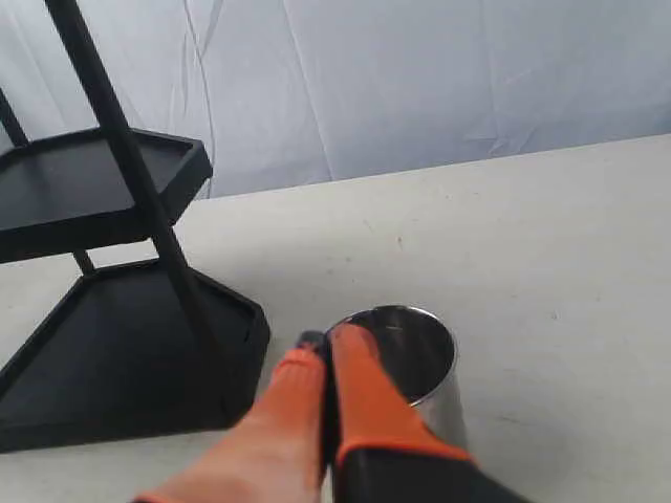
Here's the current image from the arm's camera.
A string stretched from the spot at pixel (70, 35) to the spot at pixel (446, 473) would measure 26.0 cm.
Seen from the camera, the white cloth backdrop at (420, 72) lies at a depth of 66.8 cm.
In this photo, of the spot at pixel (446, 473) and the mug at (425, 357), the more distant one is the mug at (425, 357).
